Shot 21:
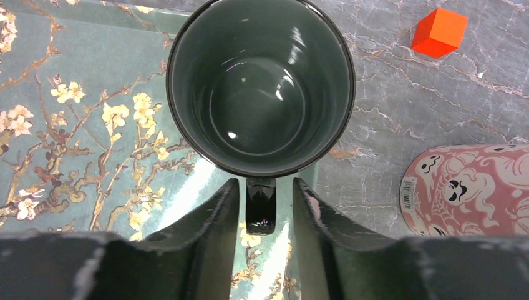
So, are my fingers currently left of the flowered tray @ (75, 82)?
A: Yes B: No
B
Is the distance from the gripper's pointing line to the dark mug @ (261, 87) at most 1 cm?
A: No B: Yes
A
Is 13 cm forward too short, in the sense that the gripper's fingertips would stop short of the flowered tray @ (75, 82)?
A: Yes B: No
B
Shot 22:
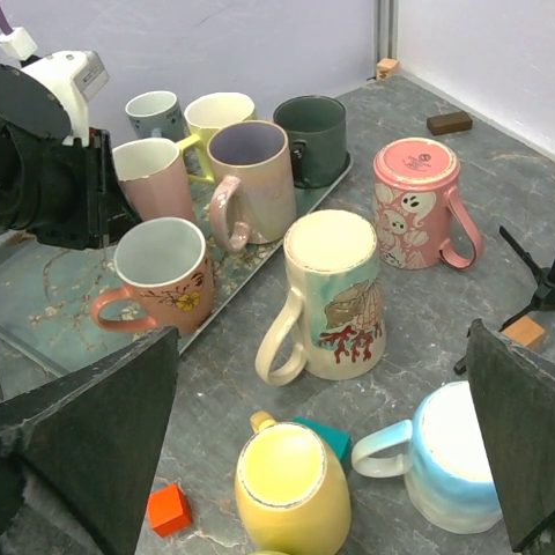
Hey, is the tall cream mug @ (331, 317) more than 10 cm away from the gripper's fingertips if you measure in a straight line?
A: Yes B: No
A
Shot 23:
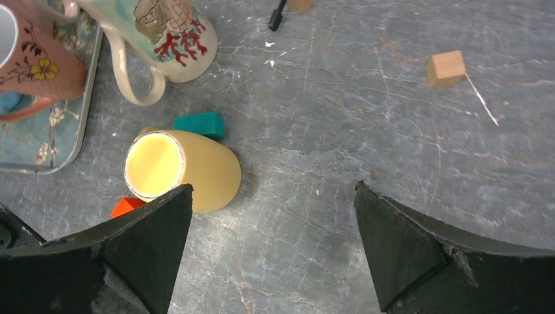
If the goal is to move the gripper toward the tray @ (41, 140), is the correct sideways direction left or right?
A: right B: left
B
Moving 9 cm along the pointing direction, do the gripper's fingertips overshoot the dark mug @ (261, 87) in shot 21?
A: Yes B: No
A
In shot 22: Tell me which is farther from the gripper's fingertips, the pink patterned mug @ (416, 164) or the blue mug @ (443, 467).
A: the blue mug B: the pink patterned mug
B
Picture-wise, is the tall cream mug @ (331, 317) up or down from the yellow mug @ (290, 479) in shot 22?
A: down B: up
B
